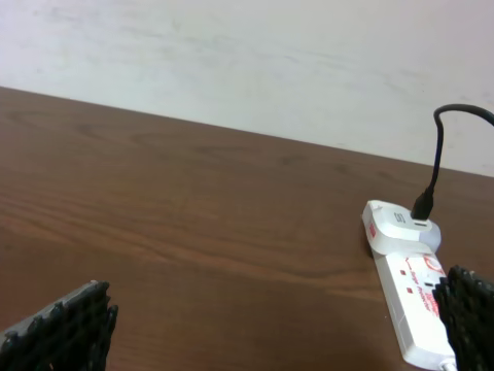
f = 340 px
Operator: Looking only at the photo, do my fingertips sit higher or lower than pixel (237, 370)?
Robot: higher
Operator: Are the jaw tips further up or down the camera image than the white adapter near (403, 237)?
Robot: down
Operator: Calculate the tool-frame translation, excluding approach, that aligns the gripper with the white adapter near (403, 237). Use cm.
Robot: right by 13.4 / down by 11.0
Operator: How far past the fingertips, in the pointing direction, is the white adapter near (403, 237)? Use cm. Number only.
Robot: 20.2
